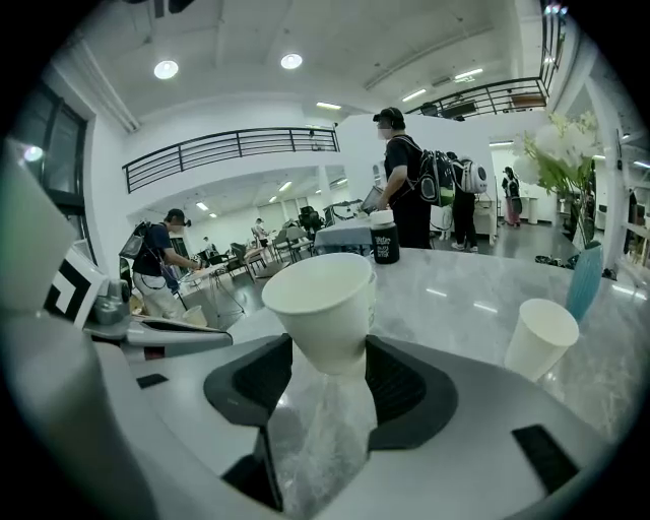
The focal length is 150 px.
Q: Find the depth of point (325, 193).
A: 434.0 cm
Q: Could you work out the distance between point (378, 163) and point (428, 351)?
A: 431.1 cm
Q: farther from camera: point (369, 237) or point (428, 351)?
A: point (369, 237)
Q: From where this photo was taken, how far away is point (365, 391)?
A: 14.1 cm
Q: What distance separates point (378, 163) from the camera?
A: 334.5 cm
